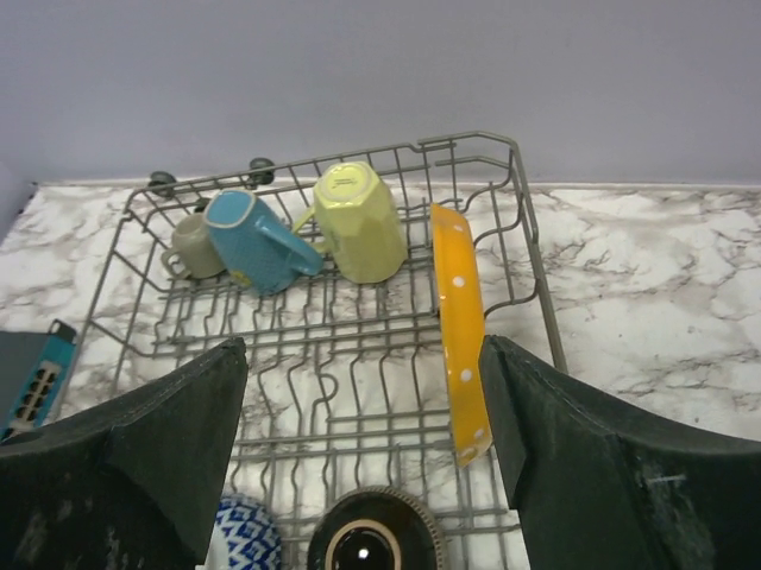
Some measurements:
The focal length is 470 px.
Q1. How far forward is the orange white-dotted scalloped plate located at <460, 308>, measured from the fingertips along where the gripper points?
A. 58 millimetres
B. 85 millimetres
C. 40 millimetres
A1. B

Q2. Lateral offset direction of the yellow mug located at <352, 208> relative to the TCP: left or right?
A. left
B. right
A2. A

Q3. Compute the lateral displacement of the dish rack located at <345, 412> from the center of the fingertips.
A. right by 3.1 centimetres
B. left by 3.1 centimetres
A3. B

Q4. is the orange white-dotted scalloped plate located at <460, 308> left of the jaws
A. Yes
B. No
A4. B

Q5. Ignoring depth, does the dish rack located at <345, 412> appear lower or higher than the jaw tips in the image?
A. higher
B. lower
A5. B

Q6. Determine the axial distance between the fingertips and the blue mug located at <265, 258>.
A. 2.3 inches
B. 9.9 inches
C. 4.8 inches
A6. B

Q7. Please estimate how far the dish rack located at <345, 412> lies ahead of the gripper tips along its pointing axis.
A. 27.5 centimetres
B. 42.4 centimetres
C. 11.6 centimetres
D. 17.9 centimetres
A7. C

